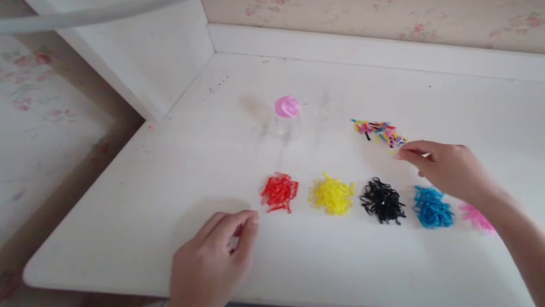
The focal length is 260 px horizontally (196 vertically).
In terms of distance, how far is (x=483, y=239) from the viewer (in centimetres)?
37.6

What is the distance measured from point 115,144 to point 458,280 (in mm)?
653

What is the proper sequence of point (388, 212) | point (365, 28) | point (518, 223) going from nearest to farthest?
1. point (518, 223)
2. point (388, 212)
3. point (365, 28)

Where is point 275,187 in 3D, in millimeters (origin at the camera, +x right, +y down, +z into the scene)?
(10, 62, 430)

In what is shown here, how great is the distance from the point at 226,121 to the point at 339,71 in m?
0.30

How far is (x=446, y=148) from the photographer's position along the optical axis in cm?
31.0

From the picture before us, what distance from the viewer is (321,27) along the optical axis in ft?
1.68

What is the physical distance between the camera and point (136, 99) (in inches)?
18.42

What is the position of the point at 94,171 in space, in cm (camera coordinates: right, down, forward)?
(-31.2, 2.8, 58.7)

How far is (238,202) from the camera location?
0.46m

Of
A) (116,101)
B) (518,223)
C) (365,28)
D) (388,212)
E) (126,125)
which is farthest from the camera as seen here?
(126,125)

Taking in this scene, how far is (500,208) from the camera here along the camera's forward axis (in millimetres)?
270

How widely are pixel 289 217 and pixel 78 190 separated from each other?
1.235 feet

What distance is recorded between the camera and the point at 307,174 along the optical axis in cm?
46.2

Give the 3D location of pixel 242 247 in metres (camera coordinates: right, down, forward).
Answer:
(-0.028, 0.137, 0.377)

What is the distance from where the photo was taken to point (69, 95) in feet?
1.52

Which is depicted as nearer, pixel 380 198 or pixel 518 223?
pixel 518 223

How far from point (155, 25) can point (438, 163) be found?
1.670ft

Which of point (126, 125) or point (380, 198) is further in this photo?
point (126, 125)

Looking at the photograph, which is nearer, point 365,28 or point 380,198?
point 380,198

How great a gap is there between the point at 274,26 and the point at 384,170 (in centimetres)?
47.1

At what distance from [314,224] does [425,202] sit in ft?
0.57

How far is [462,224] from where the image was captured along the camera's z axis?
1.282 ft
